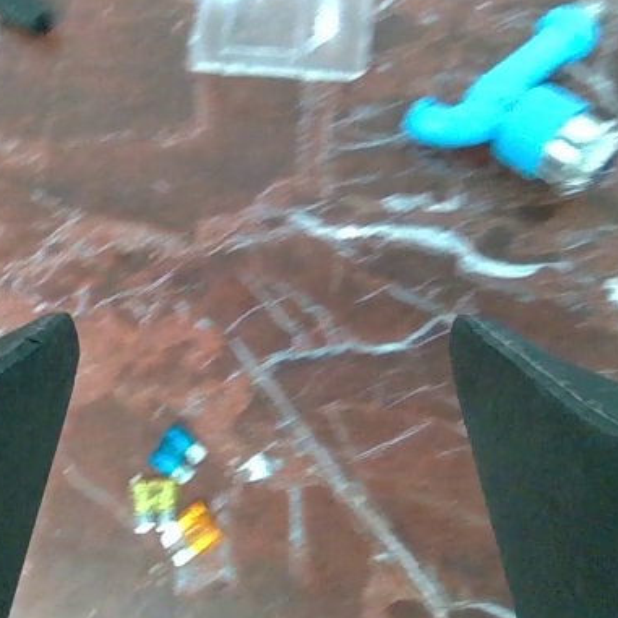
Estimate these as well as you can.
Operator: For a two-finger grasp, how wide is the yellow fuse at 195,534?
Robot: roughly 0.022 metres
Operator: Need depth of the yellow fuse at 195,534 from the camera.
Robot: roughly 0.256 metres
